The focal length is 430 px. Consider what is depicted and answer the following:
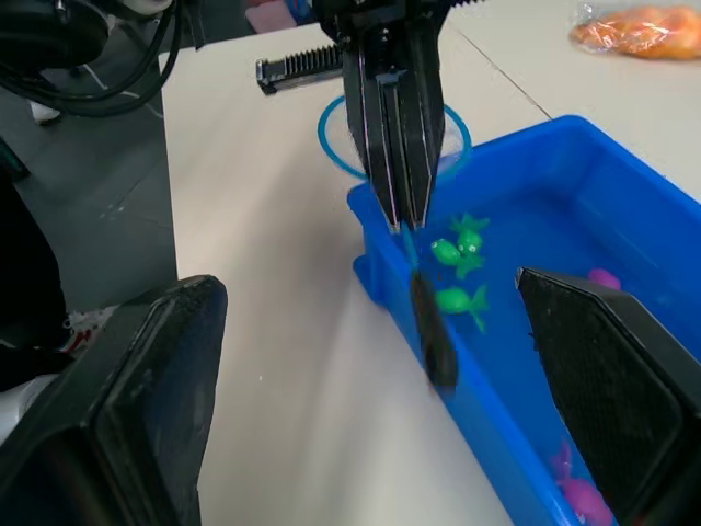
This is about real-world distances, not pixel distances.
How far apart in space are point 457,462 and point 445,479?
1.1 cm

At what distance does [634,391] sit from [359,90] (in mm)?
125

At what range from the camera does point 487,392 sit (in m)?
0.196

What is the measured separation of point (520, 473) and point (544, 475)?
10 millimetres

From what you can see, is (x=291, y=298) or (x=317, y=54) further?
(x=291, y=298)

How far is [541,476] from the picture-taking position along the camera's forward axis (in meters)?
0.172

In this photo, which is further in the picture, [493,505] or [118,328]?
[493,505]

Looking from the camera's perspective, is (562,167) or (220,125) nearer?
(562,167)

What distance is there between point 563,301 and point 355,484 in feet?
0.680

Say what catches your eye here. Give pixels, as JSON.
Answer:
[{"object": "net", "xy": [344, 156]}]

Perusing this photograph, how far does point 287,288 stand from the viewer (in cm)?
32.9

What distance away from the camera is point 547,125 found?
12.10 inches

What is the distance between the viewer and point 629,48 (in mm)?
507

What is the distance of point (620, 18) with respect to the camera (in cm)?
52.1

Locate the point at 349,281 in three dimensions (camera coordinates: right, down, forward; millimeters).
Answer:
(0, 16, 324)

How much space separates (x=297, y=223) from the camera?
37.5 cm

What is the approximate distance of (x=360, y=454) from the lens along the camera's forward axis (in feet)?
0.834

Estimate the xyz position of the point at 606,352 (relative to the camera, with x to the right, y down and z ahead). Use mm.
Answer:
(41, 15, 68)
